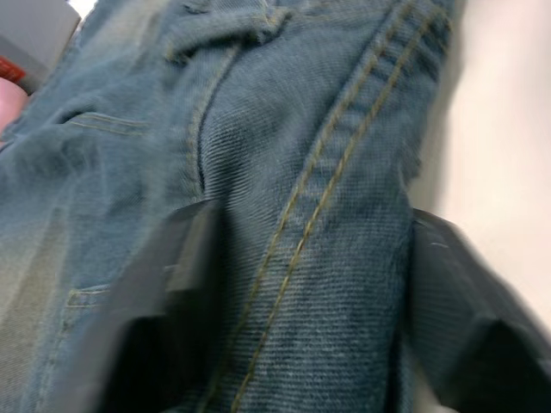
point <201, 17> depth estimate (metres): 0.116
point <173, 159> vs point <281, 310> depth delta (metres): 0.038
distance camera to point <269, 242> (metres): 0.080
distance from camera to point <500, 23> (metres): 0.103
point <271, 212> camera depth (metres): 0.083
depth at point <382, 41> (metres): 0.092
